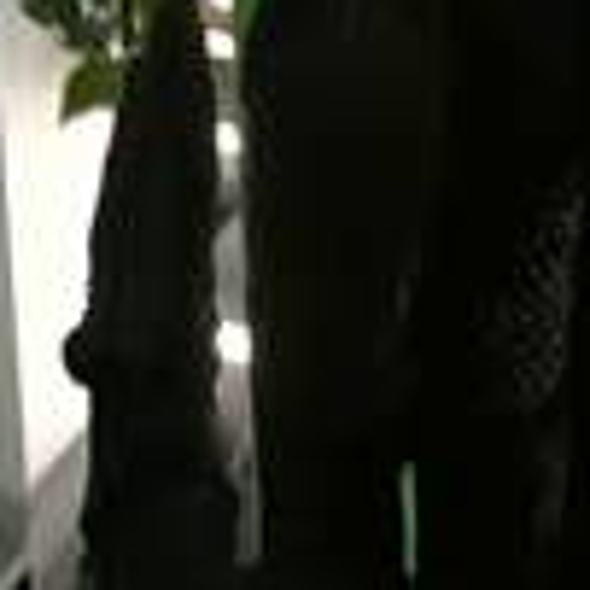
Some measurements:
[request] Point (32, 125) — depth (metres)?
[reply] Approx. 2.937 metres.
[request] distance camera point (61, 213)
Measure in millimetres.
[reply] Approx. 3140 millimetres.
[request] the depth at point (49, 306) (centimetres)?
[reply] Approx. 315.9 centimetres.
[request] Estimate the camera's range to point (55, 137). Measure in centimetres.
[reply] Approx. 304.6 centimetres.
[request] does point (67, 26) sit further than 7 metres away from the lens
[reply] No.
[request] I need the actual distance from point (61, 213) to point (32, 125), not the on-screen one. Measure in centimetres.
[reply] Approx. 28.8 centimetres.
